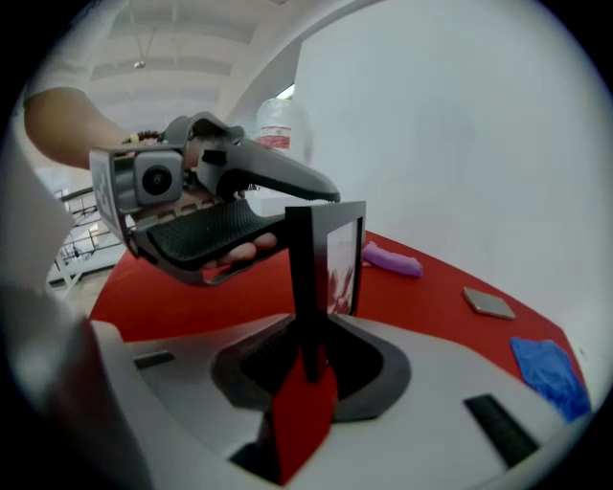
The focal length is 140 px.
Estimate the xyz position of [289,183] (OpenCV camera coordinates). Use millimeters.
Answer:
(-13, -41, 93)

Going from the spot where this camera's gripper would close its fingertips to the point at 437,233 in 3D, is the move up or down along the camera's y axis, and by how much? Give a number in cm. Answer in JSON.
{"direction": "up", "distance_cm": 9.0}

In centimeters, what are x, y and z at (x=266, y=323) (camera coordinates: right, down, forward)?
(-2.9, 5.4, 8.8)

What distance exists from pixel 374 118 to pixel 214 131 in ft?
2.119

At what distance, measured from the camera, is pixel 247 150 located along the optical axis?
0.086m

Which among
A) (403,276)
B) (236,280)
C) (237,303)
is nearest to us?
(237,303)

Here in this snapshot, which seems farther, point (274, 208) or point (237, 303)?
point (274, 208)

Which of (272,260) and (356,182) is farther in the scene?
(356,182)

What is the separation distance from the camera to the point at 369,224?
57.8cm

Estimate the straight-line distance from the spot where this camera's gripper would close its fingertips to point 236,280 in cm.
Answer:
17.2

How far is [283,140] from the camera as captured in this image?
1.879 ft

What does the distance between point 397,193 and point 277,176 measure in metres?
0.529

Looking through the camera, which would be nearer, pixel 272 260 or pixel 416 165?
pixel 272 260

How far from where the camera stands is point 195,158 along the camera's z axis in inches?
3.51

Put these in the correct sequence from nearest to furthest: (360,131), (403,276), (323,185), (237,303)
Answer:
(323,185) < (237,303) < (403,276) < (360,131)

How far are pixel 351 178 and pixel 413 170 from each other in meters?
0.259

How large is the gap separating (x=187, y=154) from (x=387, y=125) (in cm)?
64.9

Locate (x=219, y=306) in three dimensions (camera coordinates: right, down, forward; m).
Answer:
(-0.126, 0.088, 0.175)

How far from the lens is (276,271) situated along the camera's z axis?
270 millimetres

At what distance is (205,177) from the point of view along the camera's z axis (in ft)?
0.312

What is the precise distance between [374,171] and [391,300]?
49.9 cm

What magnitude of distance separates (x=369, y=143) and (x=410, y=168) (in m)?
0.206

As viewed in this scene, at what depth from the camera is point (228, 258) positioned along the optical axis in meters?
0.078

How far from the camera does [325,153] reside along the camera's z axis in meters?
0.674

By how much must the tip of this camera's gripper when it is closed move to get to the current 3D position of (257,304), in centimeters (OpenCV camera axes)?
(-6.7, 3.4, 8.4)

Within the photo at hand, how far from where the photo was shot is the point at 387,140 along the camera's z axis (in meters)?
0.442

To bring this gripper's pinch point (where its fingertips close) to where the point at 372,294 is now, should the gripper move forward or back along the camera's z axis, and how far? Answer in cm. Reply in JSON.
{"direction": "forward", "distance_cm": 12.8}
